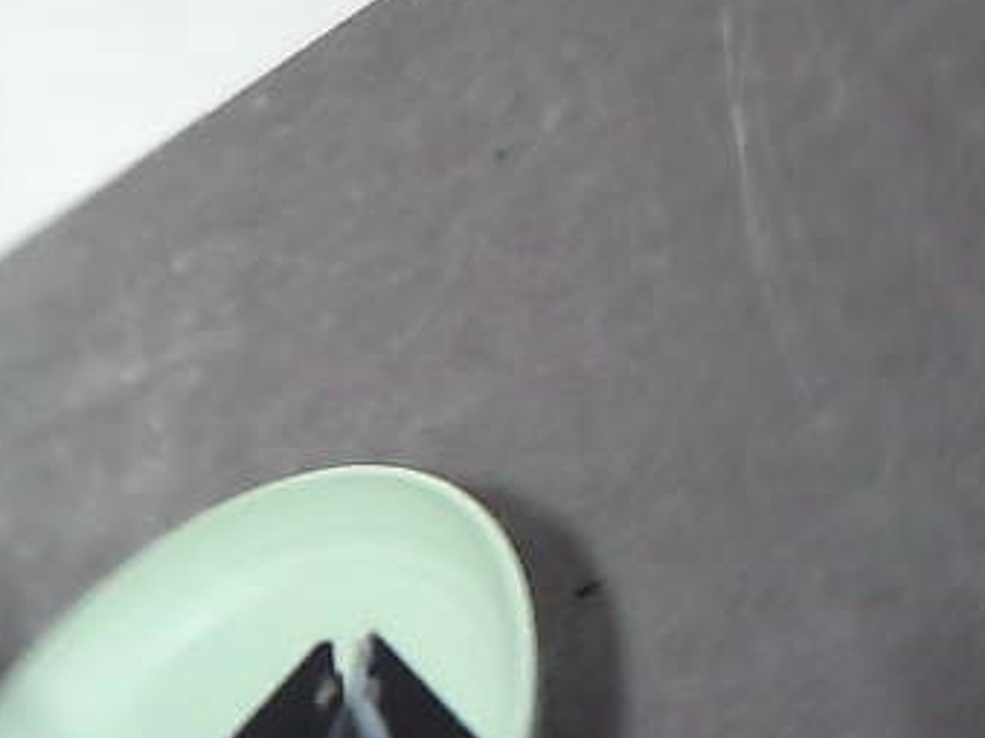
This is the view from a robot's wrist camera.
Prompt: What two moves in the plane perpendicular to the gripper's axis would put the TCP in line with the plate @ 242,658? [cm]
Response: 3.0 cm left, 12.1 cm down

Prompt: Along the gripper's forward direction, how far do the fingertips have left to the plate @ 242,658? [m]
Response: about 0.200 m

